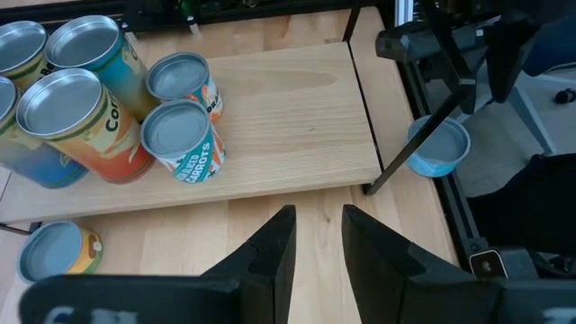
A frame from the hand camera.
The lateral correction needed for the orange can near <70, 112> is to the left.
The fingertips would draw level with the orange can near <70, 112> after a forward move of 13.5 cm.
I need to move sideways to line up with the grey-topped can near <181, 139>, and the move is 11.1 cm to the left.
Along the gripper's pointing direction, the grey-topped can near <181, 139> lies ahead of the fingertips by 16.2 cm.
